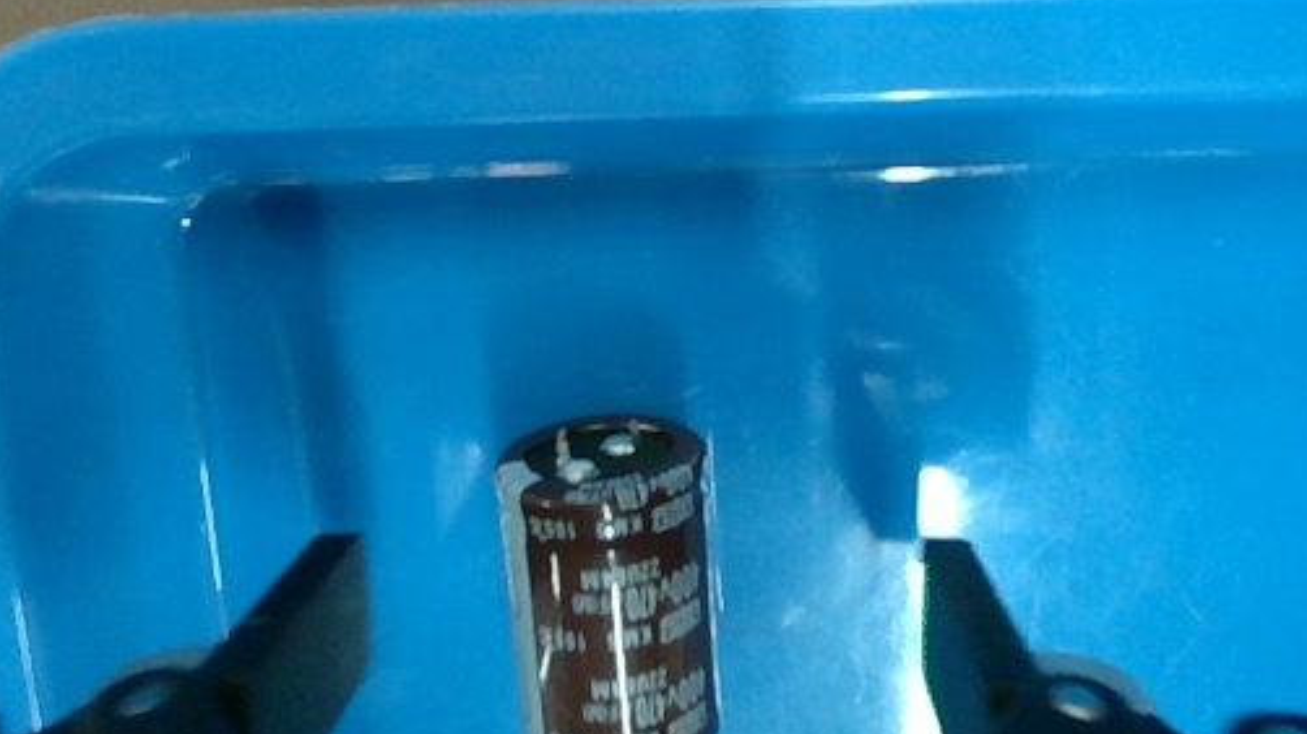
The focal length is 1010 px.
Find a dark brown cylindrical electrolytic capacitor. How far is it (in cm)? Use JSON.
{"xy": [602, 493], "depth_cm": 13.3}
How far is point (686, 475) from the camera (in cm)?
13.9
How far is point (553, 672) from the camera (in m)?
0.138
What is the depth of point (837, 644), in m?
0.167
